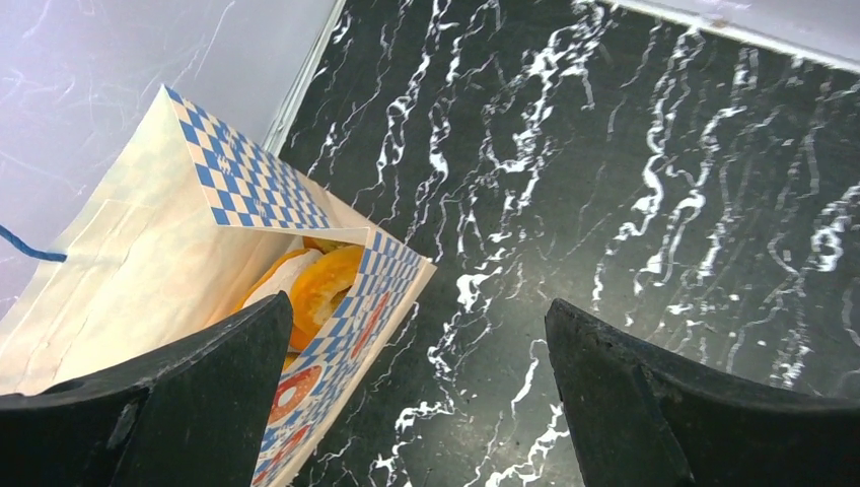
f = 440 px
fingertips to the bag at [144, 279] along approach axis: 8.6 cm.
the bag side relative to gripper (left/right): Left.
